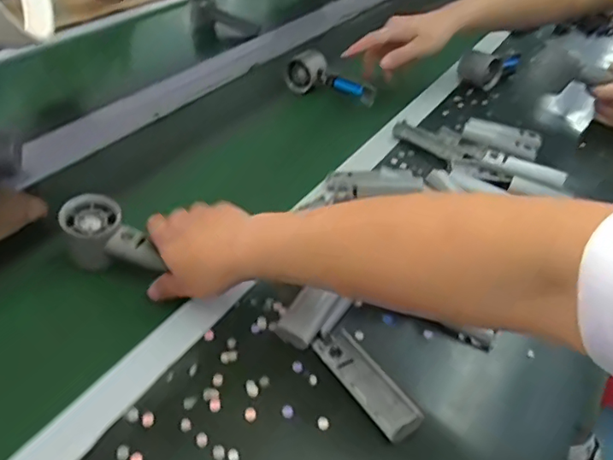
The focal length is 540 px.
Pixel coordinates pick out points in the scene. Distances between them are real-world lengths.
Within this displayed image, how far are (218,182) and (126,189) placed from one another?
0.729 ft

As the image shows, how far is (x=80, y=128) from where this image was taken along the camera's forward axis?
1.567 m

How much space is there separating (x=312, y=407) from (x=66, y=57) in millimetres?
1329

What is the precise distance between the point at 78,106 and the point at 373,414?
145.9 cm

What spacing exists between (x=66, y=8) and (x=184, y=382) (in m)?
1.401

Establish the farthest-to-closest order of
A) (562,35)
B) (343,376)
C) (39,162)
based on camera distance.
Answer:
(39,162) → (562,35) → (343,376)

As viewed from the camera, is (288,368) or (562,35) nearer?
(288,368)

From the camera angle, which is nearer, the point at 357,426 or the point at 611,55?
the point at 357,426

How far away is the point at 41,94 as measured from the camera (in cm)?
152.2

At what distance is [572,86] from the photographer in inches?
33.11

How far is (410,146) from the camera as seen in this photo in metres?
0.770

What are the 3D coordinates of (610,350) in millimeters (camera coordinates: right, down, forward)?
(161, 64, 284)

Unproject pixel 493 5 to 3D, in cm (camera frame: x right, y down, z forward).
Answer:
(40.0, -47.9, 114.4)

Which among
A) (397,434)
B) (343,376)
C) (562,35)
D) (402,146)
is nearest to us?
(397,434)

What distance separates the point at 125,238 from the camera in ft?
1.783

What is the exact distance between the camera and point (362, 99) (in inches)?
35.43

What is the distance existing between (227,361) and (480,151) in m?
0.471

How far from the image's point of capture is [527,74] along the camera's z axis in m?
1.051

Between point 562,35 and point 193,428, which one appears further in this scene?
point 562,35

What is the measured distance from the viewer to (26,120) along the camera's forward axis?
156.6cm

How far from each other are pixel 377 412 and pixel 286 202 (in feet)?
2.993

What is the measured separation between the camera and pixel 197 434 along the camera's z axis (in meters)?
0.403

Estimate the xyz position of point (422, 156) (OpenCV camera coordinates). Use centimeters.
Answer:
(16.3, -10.4, 75.1)
